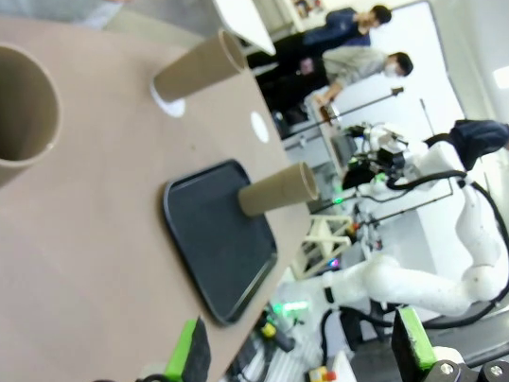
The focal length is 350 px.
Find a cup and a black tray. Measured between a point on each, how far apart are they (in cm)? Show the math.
Cup: pixel (291, 185), depth ≈ 69.8 cm
Black tray: pixel (226, 247), depth ≈ 64.6 cm
Offset in the image plane ≈ 17.3 cm
Depth offset = 69.8 − 64.6 = 5.2 cm
Straight-line distance = √(offset in the image plane² + depth offset²) = √(17.3² + 5.2²) = 18.1 cm
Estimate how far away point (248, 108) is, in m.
1.000
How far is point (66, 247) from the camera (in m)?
0.335
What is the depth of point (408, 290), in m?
0.935
